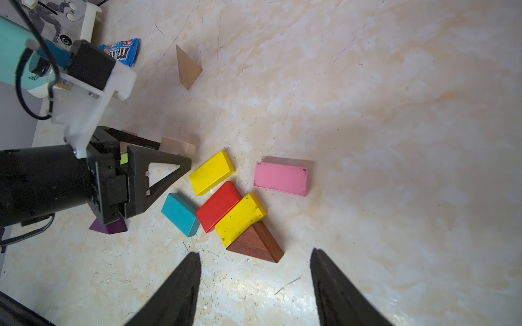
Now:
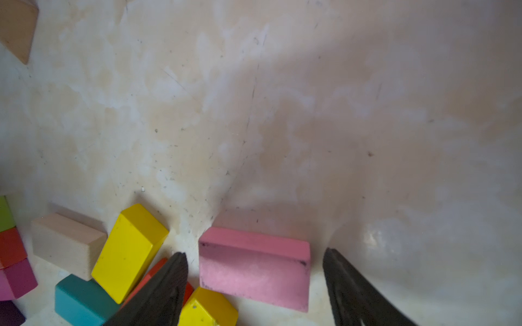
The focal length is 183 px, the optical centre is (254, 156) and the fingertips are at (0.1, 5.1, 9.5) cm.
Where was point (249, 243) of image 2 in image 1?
[280, 163]
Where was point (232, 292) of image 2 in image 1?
[268, 188]
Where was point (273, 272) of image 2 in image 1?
[290, 175]
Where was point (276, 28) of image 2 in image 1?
[303, 81]
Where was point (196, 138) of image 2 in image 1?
[261, 122]
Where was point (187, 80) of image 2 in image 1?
[262, 98]
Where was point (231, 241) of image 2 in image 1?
[272, 163]
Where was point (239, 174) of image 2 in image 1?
[279, 138]
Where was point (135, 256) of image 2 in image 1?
[218, 171]
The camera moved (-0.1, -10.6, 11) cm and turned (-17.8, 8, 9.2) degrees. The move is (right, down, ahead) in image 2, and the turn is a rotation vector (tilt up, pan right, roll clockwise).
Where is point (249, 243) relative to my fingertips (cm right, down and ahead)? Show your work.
Same point in image 1: (280, 163)
Lens distortion: small
With the camera's turn undone = (280, 163) rotated by (17.8, -8, -9.2) degrees = (251, 103)
Parallax in y = 103 - 243 = -140 px
Pixels from centre = 103 - 156 = -53 px
Depth = (focal length * move down - pixels from centre * move ahead) / parallax = (183 * (-10.6) - (-53) * 11) / (-140) = (-1939.8 - (-583)) / (-140) = -1356.8 / (-140) = 9.7 cm
Right of the camera ≈ -0.3 cm
Down from the camera ≈ 4.3 cm
From the fingertips = (right, down, depth) - fingertips = (-0.3, 4.3, 9.7) - (0.1, 5.1, 9.5) = (-0.4, -0.8, 0.2) cm
Between the fingers? maybe
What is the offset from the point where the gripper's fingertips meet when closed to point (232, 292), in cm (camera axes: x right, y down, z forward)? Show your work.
Same point in image 1: (268, 188)
Lens distortion: small
With the camera's turn undone = (268, 188) rotated by (17.8, -8, -9.2) degrees = (243, 130)
Parallax in y = 130 - 292 = -162 px
Pixels from centre = 130 - 156 = -26 px
Depth = (focal length * move down - pixels from centre * move ahead) / parallax = (183 * (-10.6) - (-26) * 11) / (-162) = (-1939.8 - (-286)) / (-162) = -1653.8 / (-162) = 10.2 cm
Right of the camera ≈ -1.2 cm
Down from the camera ≈ 7.1 cm
From the fingertips = (right, down, depth) - fingertips = (-1.2, 7.1, 10.2) - (0.1, 5.1, 9.5) = (-1.3, 2.0, 0.7) cm
Between the fingers? no
